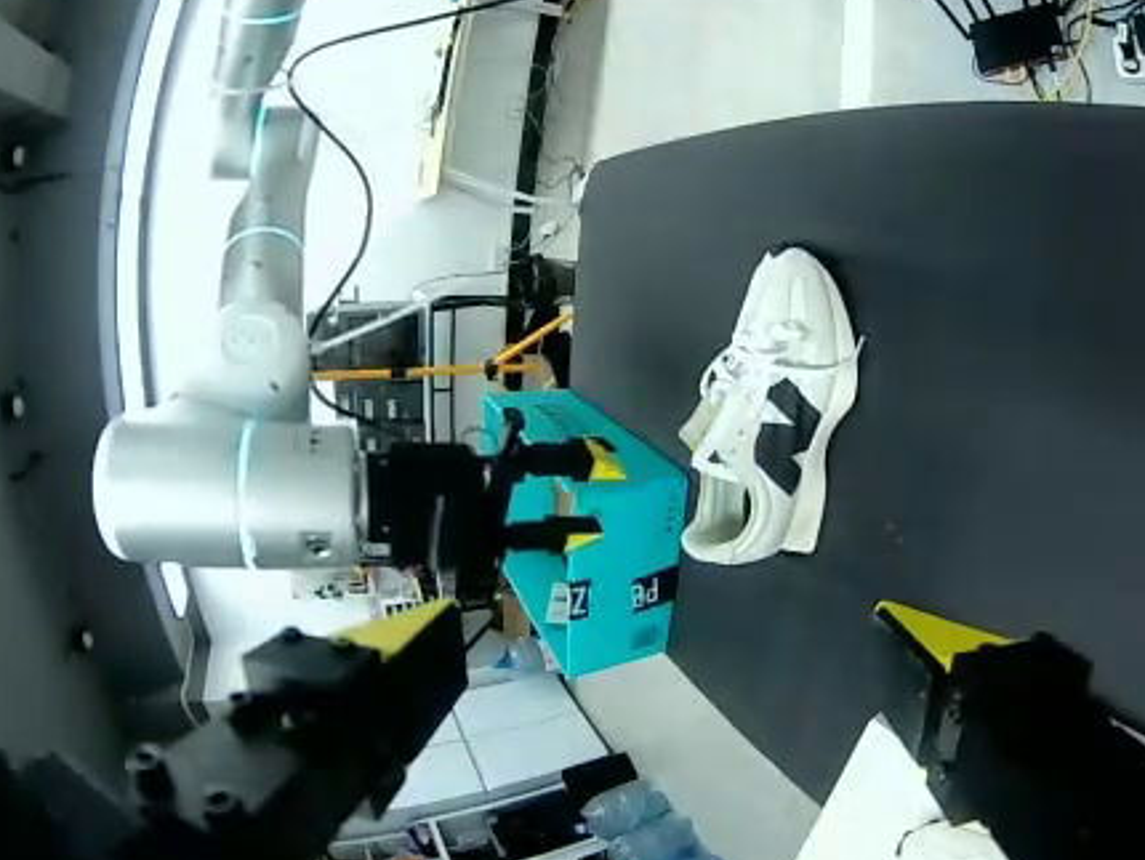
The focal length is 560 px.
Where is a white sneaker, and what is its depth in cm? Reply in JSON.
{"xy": [786, 376], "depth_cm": 46.2}
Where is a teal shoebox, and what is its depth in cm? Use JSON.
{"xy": [597, 600], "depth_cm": 67.1}
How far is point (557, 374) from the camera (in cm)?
279.7
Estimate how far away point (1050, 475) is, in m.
0.315
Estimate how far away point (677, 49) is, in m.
1.938
